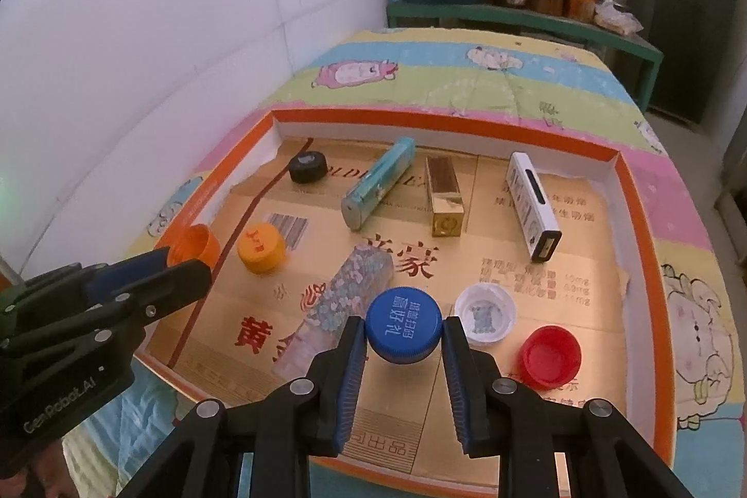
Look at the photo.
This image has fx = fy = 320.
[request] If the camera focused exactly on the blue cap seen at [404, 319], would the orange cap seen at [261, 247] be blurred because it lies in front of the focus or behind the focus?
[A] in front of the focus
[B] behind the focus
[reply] [B]
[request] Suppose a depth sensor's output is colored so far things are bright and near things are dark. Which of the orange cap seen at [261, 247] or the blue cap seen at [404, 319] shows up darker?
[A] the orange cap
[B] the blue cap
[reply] [B]
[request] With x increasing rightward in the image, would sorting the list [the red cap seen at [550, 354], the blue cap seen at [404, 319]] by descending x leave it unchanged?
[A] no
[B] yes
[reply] [B]
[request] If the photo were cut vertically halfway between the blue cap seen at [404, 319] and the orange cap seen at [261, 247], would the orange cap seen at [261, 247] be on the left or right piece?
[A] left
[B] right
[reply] [A]
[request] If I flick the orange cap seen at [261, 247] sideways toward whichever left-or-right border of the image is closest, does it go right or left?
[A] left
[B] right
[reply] [A]
